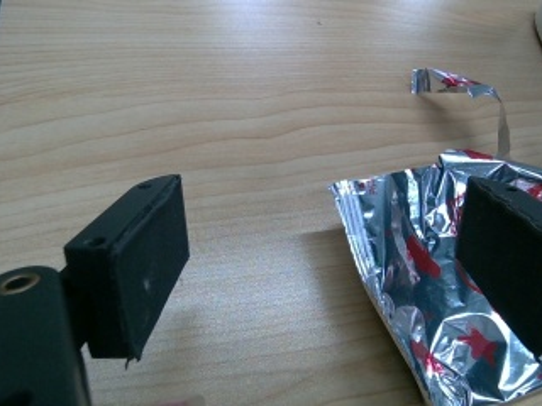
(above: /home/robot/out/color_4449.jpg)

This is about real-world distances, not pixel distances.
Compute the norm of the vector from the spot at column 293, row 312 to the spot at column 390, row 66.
Approximately 172 mm.
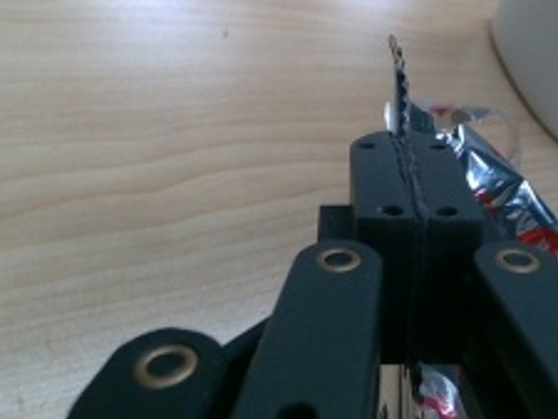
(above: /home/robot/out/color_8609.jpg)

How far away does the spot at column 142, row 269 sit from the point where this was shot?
Depth: 188 mm.
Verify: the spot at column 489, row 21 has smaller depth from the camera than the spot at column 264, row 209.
No
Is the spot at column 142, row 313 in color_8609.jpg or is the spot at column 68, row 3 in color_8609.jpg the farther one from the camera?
Farther: the spot at column 68, row 3 in color_8609.jpg
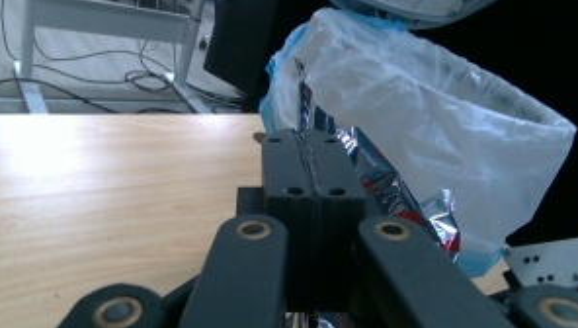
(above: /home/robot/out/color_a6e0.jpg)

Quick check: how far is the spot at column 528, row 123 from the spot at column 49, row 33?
My estimate is 2628 mm.
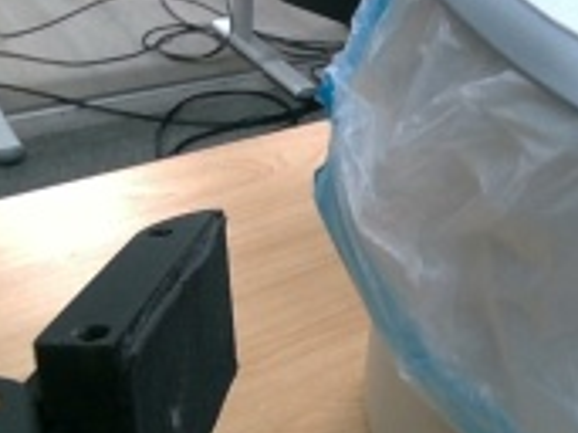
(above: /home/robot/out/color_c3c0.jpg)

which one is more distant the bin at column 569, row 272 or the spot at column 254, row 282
The spot at column 254, row 282 sits farther back.
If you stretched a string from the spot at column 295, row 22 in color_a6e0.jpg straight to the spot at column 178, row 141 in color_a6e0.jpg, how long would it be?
roughly 1473 mm
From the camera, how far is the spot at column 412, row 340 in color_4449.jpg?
Its depth is about 131 mm.
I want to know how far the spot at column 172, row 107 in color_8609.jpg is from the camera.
240 mm from the camera.
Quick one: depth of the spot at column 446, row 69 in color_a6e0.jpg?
The camera is 437 mm from the spot at column 446, row 69 in color_a6e0.jpg.
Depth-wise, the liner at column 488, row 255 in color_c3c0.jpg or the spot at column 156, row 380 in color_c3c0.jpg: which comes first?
The spot at column 156, row 380 in color_c3c0.jpg is in front.
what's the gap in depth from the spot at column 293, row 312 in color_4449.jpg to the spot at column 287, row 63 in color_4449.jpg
78 mm behind.
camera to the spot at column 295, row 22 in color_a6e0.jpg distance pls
Close to 1917 mm.
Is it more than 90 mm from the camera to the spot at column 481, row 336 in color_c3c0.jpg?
Yes
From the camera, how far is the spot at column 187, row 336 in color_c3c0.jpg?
Roughly 92 mm from the viewpoint.
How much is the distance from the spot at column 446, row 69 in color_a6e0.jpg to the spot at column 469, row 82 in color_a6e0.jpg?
My estimate is 29 mm.
